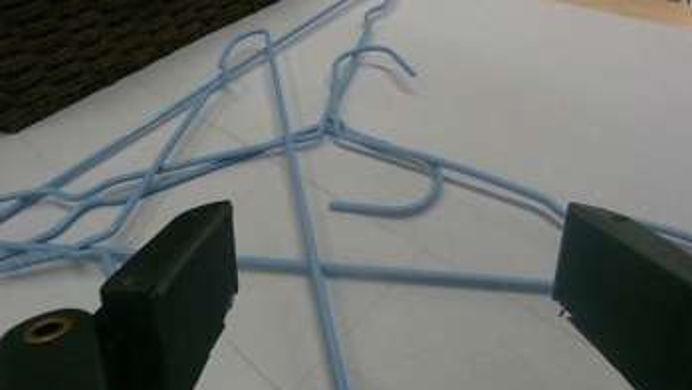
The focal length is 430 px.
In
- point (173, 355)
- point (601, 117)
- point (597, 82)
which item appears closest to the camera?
point (173, 355)

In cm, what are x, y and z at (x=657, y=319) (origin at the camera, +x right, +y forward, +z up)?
(5.3, 7.1, -2.1)

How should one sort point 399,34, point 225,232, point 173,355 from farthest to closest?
point 399,34 → point 225,232 → point 173,355

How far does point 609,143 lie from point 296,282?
19.9 cm

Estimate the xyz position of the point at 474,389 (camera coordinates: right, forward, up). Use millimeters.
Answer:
(50, 163, -75)

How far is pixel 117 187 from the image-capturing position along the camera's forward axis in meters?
0.27

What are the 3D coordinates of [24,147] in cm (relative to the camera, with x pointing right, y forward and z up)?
(-22.2, 30.3, 3.3)

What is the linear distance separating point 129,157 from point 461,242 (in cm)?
21.6

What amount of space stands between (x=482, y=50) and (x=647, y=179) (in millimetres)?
160

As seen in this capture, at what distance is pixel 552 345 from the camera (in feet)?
0.56

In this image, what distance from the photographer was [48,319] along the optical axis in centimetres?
6.4

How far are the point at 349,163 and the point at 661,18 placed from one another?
1.087ft

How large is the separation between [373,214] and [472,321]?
2.99 inches

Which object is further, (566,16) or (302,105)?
(566,16)

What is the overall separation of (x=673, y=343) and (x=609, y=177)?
0.19 m

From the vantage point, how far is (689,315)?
0.07m

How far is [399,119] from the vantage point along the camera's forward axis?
0.936 ft

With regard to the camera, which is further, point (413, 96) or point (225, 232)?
point (413, 96)

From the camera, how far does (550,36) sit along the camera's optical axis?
0.34 meters

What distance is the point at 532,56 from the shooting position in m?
0.32

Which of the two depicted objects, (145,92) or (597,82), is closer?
(597,82)

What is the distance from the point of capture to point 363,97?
12.09 inches

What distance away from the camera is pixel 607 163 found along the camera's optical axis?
0.785 feet
